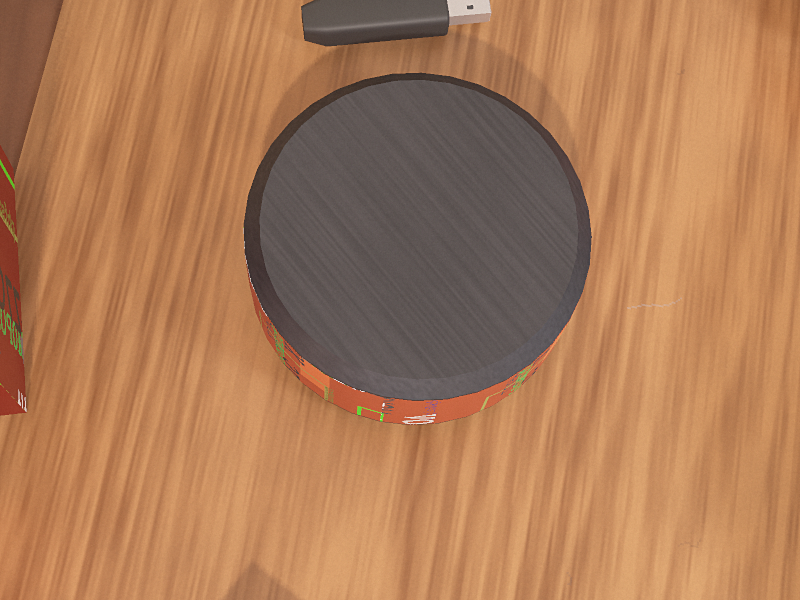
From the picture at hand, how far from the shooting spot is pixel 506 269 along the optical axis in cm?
33.1

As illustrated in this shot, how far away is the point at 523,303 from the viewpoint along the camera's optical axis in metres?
0.328

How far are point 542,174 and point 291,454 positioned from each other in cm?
9.4

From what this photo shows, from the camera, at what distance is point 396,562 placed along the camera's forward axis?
1.125 ft

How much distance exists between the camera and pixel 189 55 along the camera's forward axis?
382 millimetres

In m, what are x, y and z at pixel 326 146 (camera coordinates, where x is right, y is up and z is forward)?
(-0.018, 0.038, 0.338)

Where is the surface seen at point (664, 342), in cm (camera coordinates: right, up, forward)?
(7.0, -1.1, 36.4)

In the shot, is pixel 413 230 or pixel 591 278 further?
pixel 591 278

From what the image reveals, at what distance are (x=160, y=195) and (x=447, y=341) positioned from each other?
0.312 ft

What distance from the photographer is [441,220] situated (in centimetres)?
33.3

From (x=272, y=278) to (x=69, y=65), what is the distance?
10.0cm

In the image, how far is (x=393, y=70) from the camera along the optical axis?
38.4 cm

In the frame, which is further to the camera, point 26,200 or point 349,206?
point 26,200

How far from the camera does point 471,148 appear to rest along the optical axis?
1.114 feet

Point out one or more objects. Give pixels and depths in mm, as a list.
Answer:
- can (415, 247): 331 mm

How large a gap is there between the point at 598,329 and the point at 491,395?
43mm

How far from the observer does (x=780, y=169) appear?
0.381 m

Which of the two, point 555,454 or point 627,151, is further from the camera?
point 627,151
